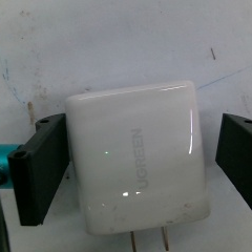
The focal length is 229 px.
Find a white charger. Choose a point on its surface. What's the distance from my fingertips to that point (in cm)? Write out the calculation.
Where the fingertips would meet: pixel (142, 141), depth ~ 11.4 cm
White charger: pixel (139, 160), depth ~ 8.5 cm
Ahead = object depth - fingertip depth = 8.5 - 11.4 = -2.9 cm
Right of the fingertips ~ -0.4 cm
Down from the fingertips ~ 0.5 cm
Distance = sqrt(ahead**2 + right**2 + down**2) = sqrt((-2.9)**2 + (-0.4)**2 + 0.5**2) = 3.0 cm
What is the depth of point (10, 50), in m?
0.101
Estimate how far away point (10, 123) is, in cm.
10.2
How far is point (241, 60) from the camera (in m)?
0.103
